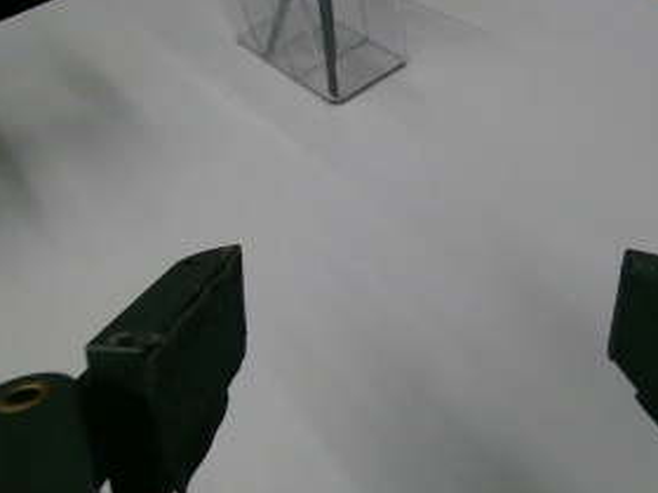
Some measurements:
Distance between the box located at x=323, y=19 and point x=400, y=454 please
about 20.6 centimetres
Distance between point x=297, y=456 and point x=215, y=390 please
about 10.6 centimetres
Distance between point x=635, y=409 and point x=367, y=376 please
about 9.2 centimetres
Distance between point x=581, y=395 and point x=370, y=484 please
about 7.7 centimetres
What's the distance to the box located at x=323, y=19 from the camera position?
about 25.7 centimetres
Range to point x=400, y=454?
about 17.0 centimetres
